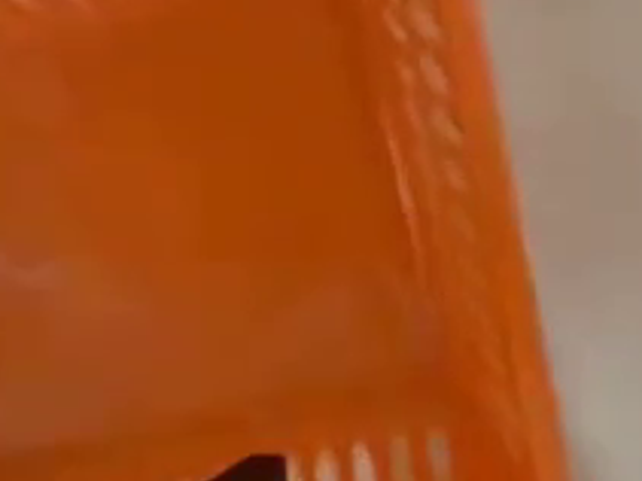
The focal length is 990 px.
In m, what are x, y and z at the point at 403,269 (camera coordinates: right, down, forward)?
(0.016, 0.006, 0.190)

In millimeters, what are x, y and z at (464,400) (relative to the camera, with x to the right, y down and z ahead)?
(28, 32, 191)

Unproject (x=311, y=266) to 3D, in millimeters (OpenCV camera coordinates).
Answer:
(-1, 5, 192)

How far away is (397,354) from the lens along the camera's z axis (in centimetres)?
19.4

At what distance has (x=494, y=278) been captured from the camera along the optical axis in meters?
0.141

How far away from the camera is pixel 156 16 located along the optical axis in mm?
185

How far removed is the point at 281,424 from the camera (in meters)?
0.199

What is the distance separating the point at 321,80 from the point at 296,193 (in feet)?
0.070

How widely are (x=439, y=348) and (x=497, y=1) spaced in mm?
66

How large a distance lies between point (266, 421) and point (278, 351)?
1.5cm

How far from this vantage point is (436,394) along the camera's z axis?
194 mm

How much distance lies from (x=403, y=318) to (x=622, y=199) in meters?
0.048

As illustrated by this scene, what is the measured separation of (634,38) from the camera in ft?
0.588

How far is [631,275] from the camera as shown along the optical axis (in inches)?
7.41

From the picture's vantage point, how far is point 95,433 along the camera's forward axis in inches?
8.05

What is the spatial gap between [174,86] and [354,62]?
34 millimetres

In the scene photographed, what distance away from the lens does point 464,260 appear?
164mm
